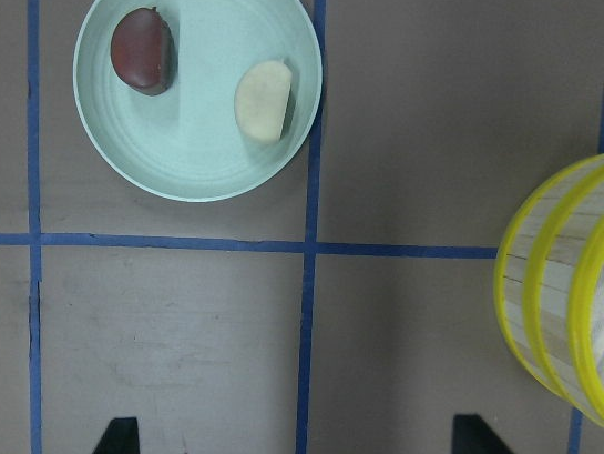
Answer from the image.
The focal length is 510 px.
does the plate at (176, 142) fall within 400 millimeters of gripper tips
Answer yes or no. Yes
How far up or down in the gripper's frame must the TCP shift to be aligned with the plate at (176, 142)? Up: 113 millimeters
